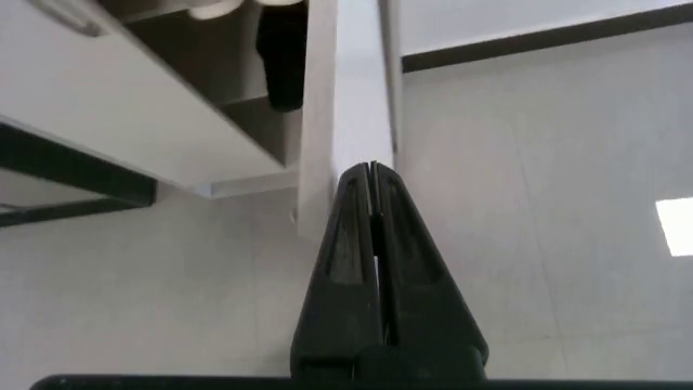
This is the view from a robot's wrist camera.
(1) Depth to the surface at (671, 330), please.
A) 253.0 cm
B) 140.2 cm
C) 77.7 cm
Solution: C) 77.7 cm
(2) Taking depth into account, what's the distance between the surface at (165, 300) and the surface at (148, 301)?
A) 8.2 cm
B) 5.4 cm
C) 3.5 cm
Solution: B) 5.4 cm
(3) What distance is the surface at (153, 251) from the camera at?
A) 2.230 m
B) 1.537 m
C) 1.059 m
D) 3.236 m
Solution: C) 1.059 m
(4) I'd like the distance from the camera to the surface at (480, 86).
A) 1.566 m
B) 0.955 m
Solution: B) 0.955 m
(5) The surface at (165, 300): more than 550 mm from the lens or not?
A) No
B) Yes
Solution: B) Yes
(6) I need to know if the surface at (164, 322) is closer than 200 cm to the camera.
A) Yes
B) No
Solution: A) Yes
